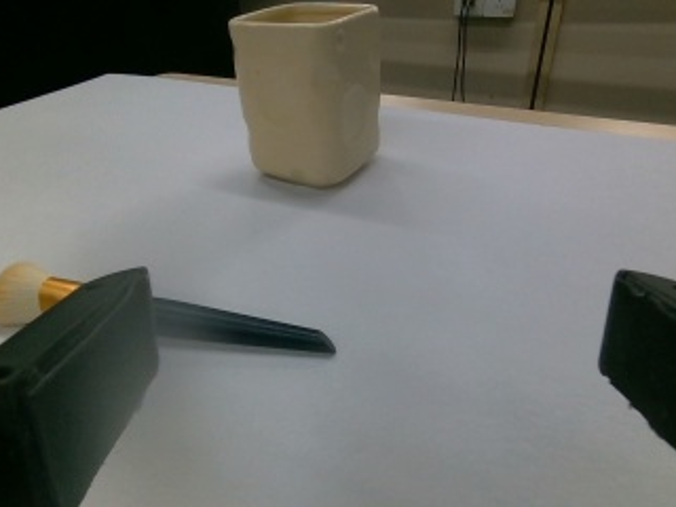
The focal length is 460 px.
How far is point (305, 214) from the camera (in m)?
0.300
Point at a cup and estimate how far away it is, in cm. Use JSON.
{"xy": [307, 45], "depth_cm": 26.6}
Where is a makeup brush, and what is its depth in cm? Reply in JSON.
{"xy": [26, 290], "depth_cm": 21.7}
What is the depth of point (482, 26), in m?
1.359
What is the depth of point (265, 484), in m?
0.155
